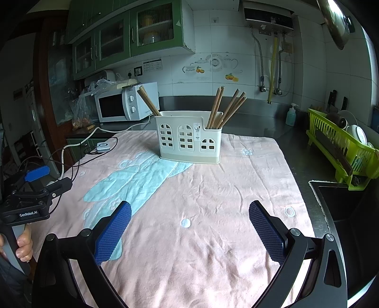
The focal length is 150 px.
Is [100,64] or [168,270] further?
[100,64]

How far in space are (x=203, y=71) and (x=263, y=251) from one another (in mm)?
1149

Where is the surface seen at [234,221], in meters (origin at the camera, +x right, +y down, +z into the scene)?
(0.088, 0.117, 0.258)

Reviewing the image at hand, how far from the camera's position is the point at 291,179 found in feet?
1.127

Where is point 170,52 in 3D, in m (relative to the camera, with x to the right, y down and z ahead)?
(-0.126, -0.758, 0.804)

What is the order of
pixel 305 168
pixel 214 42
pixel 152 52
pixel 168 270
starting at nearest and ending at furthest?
1. pixel 168 270
2. pixel 305 168
3. pixel 152 52
4. pixel 214 42

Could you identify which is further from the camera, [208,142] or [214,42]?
[214,42]

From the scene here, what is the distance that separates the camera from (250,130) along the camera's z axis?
28.22 inches

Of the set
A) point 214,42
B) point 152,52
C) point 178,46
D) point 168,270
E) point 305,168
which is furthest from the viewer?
point 214,42

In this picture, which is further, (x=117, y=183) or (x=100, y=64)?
(x=100, y=64)

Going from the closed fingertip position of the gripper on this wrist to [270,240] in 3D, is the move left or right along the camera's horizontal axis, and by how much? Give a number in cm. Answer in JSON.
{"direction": "right", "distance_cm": 4.7}

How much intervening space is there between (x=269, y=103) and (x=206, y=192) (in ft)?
3.234

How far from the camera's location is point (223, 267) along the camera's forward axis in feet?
0.595

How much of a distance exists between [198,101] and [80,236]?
1.168 meters

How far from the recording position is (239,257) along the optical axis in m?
0.193

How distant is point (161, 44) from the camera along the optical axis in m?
0.650

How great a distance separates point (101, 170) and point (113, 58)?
0.864 m

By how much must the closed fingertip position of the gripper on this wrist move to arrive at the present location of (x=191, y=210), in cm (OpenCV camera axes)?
(0.5, 6.6, 16.1)

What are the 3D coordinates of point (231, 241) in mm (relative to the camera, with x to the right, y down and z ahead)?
(75, 142, 223)

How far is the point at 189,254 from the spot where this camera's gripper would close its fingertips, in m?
0.144

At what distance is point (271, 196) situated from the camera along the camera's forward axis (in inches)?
11.84

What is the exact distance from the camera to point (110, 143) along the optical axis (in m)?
0.605

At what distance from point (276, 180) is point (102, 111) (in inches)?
47.56

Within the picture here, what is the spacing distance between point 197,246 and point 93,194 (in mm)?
304

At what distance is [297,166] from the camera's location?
42.1cm

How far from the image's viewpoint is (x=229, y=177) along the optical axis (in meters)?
0.377

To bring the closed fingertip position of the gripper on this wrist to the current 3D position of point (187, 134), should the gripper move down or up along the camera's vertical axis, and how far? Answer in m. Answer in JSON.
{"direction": "up", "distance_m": 0.109}
